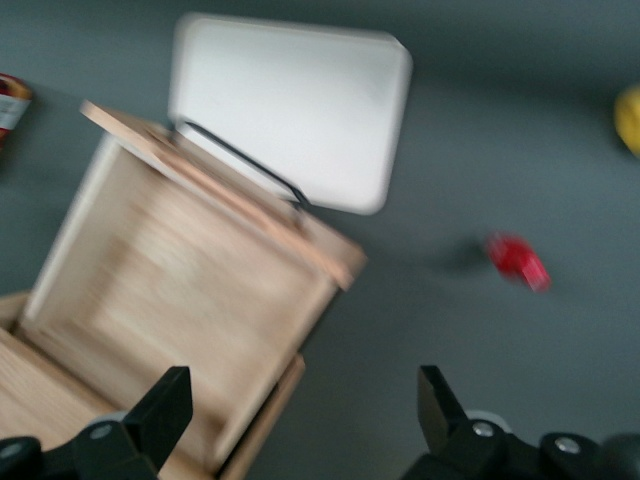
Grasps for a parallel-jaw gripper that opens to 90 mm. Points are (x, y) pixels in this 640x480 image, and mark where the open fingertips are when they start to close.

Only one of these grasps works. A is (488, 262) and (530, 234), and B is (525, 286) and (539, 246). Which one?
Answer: B

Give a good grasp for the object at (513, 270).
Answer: [[491, 268], [548, 262]]

